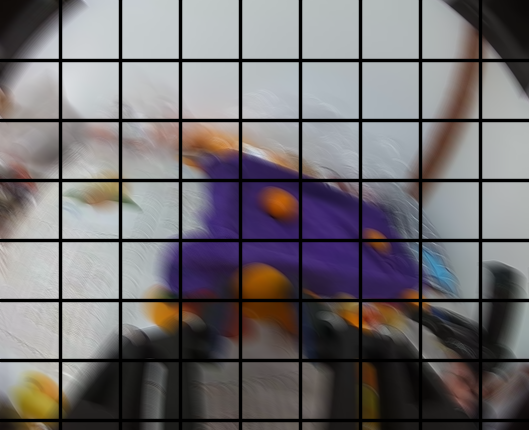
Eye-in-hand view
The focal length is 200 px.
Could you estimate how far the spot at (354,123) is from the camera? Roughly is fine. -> about 18 inches
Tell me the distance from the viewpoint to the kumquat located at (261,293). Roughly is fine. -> about 4 inches
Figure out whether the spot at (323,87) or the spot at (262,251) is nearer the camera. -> the spot at (262,251)
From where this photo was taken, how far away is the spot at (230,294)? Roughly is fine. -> about 4 inches
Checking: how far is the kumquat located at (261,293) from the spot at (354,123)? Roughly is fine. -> about 21 inches
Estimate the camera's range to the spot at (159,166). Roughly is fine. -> about 10 inches
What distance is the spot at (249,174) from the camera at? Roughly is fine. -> about 12 inches
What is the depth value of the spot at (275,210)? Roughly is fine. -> about 10 inches
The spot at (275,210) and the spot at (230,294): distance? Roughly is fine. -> about 6 inches
